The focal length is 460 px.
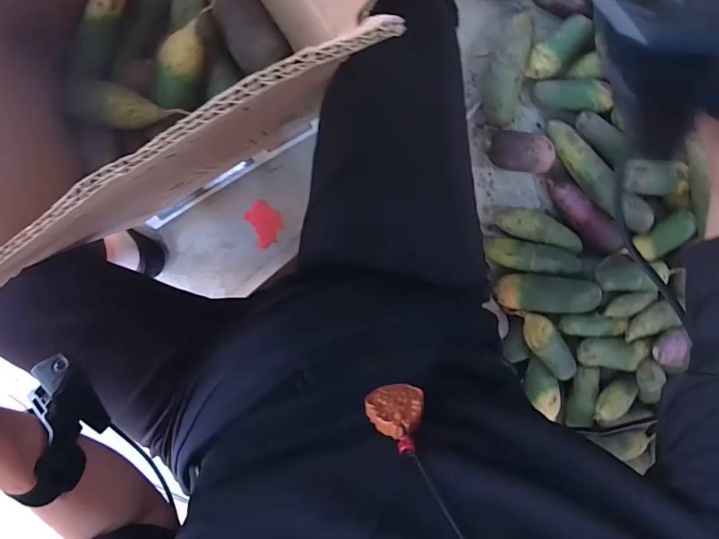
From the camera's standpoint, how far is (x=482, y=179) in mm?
771

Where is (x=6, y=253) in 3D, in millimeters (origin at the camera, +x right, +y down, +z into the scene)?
(-140, -3, 147)

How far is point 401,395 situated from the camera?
27.4cm

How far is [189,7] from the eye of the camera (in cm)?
49.4

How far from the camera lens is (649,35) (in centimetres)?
7.1

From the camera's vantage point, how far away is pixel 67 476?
0.765 ft

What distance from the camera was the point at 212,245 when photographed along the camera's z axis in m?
0.74

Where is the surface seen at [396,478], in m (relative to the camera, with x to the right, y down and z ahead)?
(0.021, 0.104, 0.215)

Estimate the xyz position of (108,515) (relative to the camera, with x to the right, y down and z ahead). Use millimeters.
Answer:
(-170, 184, 263)

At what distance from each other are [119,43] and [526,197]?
27.13 inches

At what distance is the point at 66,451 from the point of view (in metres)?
0.24

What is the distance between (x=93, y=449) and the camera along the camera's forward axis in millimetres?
273

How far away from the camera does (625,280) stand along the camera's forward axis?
2.302ft
